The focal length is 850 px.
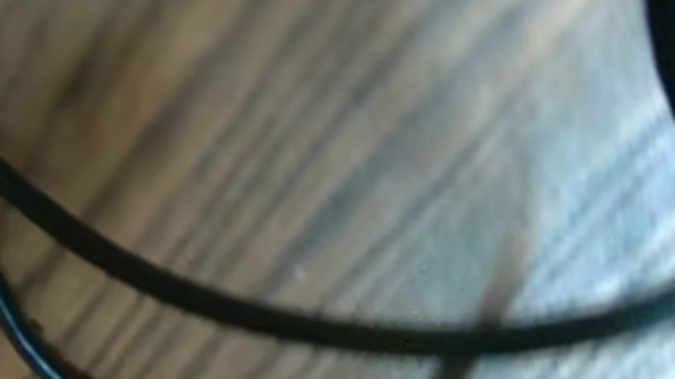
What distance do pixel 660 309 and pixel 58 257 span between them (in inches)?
3.99

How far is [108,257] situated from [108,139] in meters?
0.020

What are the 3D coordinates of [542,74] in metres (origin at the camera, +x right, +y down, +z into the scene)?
(0.030, -0.017, 0.137)

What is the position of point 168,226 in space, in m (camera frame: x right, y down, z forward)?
(-0.028, 0.006, 0.137)

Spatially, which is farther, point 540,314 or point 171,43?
point 540,314

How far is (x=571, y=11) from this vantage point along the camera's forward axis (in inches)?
5.28

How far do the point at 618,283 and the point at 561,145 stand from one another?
1.07 inches

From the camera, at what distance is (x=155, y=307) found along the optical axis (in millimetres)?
142

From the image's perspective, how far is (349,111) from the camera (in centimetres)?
13.5

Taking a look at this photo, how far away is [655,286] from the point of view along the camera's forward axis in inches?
5.96

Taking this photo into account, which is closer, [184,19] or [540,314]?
[184,19]

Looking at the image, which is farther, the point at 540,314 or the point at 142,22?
the point at 540,314

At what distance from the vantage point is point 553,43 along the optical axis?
0.445 ft

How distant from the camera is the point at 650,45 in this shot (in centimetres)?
13.7

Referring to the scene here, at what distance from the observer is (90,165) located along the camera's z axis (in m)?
0.132

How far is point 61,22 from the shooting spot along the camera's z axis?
125mm

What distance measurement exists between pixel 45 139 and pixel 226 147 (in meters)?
0.029

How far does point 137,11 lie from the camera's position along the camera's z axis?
0.126 meters

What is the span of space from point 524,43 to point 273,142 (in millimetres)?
41

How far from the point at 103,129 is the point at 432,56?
5.2 centimetres

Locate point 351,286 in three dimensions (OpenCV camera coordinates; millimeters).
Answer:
(2, 16, 145)
